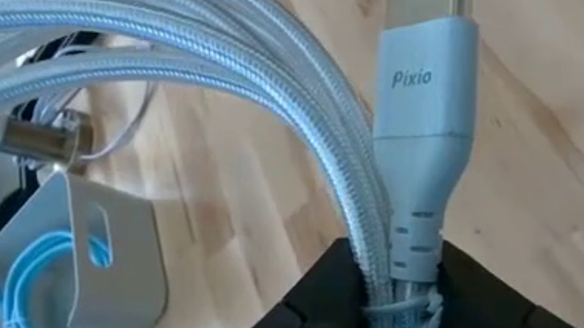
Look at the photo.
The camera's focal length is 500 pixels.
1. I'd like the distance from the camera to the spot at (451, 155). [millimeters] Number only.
86
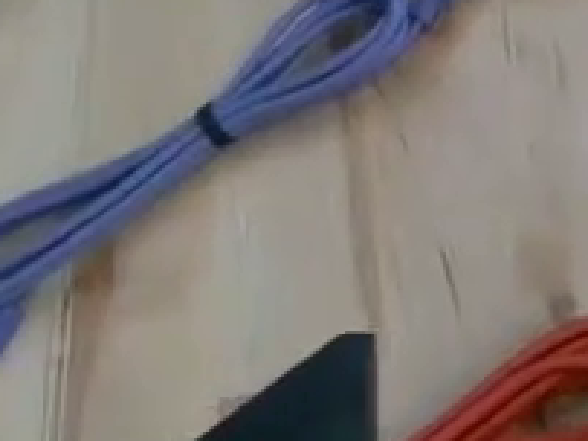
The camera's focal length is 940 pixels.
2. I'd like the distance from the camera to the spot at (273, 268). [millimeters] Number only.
240
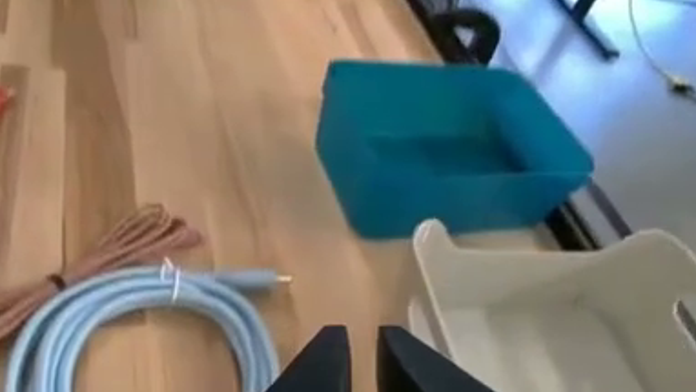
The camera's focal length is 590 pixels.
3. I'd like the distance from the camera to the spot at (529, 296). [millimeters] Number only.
396
